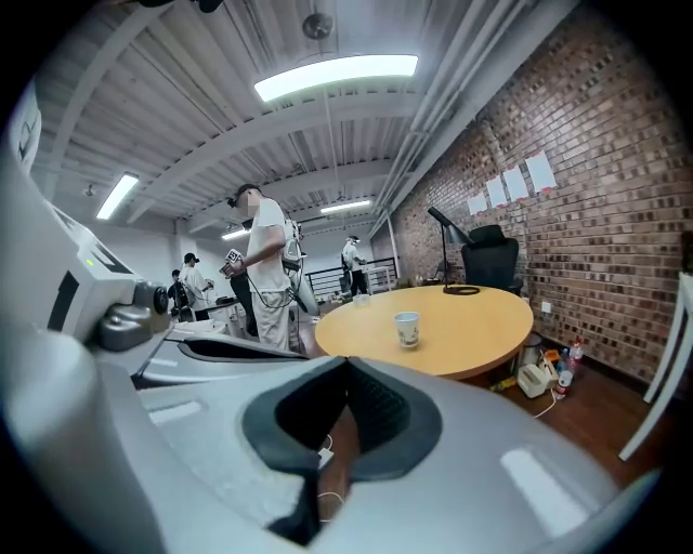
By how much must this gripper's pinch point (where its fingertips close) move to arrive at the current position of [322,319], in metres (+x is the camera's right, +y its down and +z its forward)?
(-0.135, 0.199, 0.783)

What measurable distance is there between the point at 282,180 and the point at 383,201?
2856 mm

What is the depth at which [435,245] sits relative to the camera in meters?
2.88

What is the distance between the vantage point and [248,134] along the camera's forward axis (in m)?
1.39

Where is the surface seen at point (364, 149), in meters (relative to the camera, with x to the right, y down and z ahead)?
(0.317, -2.349, 2.628)

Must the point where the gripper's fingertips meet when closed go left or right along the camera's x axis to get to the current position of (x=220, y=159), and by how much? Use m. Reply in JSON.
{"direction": "left", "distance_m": 1.639}

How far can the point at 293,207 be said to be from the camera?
4418 mm

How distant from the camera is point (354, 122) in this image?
191.9 centimetres

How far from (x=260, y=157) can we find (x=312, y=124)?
1.36 meters

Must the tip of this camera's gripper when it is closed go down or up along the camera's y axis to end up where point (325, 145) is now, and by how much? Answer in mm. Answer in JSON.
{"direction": "up", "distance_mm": 2281}

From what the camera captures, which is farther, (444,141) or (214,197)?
(214,197)

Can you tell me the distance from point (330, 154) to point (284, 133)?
135.1cm

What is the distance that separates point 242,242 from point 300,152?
3.57 metres

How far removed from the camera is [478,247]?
1.22 m

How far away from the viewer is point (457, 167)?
1.74 meters

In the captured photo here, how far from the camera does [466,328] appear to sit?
46.8cm

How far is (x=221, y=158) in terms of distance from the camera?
1502 mm

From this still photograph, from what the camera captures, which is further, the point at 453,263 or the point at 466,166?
the point at 453,263

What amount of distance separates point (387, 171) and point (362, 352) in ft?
11.79

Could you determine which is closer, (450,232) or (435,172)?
(450,232)

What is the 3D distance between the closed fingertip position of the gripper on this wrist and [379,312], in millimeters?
771

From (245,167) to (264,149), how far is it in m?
0.56

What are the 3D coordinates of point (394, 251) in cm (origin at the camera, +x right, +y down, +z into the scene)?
(154.4, -75.8, 520.3)

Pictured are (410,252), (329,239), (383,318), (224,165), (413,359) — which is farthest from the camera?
(329,239)

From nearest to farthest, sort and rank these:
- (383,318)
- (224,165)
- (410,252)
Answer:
(383,318), (224,165), (410,252)

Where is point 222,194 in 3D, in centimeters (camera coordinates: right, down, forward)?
(-274.4, -177.1, 286.3)

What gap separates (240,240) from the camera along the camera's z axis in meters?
4.63
